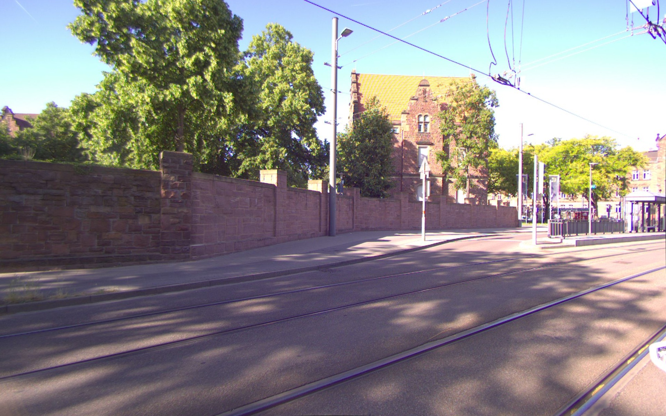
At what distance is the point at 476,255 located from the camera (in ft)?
38.4

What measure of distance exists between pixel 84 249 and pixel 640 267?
14.9 metres

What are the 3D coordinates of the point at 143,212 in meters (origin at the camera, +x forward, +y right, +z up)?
(8.56, -4.82, -0.05)

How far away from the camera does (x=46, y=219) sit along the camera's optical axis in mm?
7537

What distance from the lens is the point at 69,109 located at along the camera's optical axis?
16365mm

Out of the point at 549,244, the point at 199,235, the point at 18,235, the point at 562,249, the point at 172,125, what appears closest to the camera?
the point at 18,235

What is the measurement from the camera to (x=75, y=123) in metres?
16.6

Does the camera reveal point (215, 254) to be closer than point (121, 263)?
No

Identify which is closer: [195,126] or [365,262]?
[365,262]

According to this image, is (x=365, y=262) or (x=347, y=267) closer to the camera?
(x=347, y=267)

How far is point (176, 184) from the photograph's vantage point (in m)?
8.86

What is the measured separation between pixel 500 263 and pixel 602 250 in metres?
7.13

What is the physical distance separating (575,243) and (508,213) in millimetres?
19786

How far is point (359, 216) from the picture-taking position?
21.9m

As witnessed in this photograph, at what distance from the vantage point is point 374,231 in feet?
64.6

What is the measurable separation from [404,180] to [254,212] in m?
33.8

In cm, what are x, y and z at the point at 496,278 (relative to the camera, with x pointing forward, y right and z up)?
(785, 369, -151)

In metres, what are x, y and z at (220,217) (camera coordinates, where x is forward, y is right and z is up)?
(10.23, -3.44, -0.20)

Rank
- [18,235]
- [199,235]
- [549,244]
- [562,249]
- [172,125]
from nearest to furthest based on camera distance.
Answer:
[18,235] < [199,235] < [562,249] < [549,244] < [172,125]

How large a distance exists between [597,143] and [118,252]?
61692 millimetres

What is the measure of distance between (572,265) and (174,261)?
1095 cm

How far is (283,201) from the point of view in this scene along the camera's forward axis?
44.2ft

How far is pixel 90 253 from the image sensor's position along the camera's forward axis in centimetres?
793
